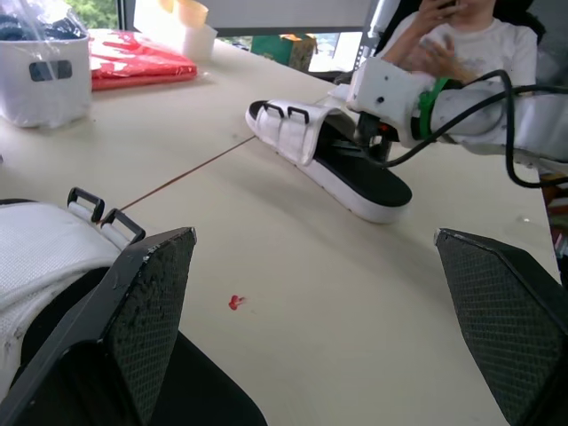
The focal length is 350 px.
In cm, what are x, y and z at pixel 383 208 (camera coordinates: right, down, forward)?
(10.3, -0.6, 36.4)

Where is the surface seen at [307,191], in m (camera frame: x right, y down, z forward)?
(0.024, -0.025, 0.391)

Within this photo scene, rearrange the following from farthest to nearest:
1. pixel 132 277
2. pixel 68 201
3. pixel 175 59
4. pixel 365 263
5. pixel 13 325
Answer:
pixel 175 59 > pixel 365 263 > pixel 68 201 > pixel 13 325 > pixel 132 277

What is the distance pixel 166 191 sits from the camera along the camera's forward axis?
338 millimetres

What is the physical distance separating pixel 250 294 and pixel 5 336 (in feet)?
0.495

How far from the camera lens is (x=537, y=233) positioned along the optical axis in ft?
1.459

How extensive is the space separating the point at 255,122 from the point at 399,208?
0.217m

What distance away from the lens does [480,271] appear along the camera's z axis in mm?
80

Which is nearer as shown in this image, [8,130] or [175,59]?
[8,130]

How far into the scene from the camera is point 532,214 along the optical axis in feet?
1.597

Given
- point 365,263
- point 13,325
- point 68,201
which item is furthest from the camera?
point 365,263

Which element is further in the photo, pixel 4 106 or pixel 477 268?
pixel 4 106

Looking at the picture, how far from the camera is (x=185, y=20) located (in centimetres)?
63.4

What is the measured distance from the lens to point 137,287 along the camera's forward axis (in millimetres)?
65

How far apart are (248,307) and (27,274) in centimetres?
13.8

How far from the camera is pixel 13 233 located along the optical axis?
187 millimetres

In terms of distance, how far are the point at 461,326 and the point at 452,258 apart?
0.058 ft

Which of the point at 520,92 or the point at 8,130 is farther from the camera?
the point at 8,130

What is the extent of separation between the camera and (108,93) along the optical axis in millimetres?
485

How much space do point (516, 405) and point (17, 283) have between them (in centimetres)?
19.0

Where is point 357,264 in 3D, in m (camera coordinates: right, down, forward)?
(0.065, 0.047, 0.316)

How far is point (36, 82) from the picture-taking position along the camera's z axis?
346mm

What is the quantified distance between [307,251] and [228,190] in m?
0.108
